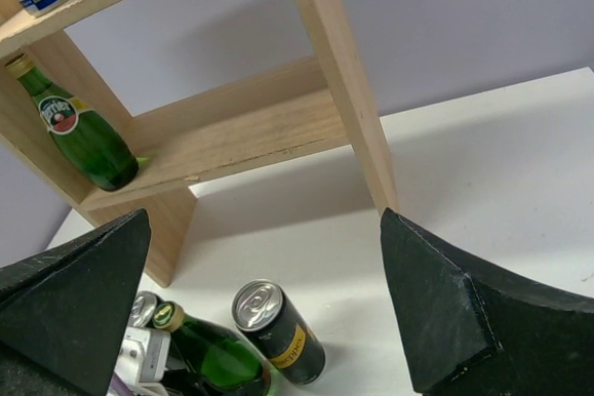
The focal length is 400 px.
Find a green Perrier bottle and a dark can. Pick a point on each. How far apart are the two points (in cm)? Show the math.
Green Perrier bottle: at (80, 132), depth ≈ 47.2 cm
Dark can: at (265, 314), depth ≈ 38.1 cm
Gap in the image plane ≈ 28.5 cm
Depth gap = 47.2 − 38.1 = 9.1 cm
Total distance = √(gap in the image plane² + depth gap²) = √(28.5² + 9.1²) = 29.9 cm
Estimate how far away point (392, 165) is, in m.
0.65
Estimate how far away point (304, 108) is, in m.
0.47
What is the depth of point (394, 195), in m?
0.57
